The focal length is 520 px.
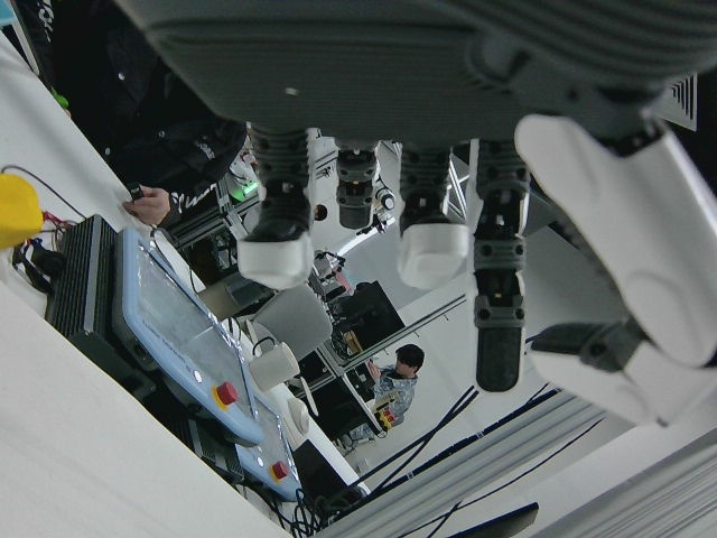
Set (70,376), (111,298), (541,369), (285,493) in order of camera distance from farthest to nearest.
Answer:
(285,493)
(111,298)
(70,376)
(541,369)

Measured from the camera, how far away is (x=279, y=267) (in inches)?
7.13

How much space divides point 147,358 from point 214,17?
0.554 meters

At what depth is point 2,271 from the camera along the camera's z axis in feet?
1.808

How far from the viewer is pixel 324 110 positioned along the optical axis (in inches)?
4.05

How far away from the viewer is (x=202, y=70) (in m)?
0.095

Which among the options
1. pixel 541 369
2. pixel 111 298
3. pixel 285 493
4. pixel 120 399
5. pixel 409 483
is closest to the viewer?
pixel 541 369

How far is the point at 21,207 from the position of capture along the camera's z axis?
53.1 centimetres

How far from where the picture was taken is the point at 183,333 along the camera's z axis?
676mm

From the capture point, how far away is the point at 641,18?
64mm

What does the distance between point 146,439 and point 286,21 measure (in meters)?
0.489

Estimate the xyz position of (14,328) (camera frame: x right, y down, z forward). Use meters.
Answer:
(-0.264, 0.047, 0.393)

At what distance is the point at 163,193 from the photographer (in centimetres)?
103.9

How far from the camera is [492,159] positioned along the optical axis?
0.523 feet

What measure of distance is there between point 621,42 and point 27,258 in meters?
0.686

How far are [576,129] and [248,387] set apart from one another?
2.572 feet

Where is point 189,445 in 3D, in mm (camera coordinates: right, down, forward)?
(-202, 211, 613)

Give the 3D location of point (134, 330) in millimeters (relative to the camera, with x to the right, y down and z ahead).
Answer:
(-243, 68, 558)

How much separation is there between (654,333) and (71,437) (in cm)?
42.0

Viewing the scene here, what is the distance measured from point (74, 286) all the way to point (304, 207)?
1.710 ft

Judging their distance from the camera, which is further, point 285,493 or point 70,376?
point 285,493

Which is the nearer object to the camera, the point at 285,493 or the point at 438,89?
the point at 438,89

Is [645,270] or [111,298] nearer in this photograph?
[645,270]
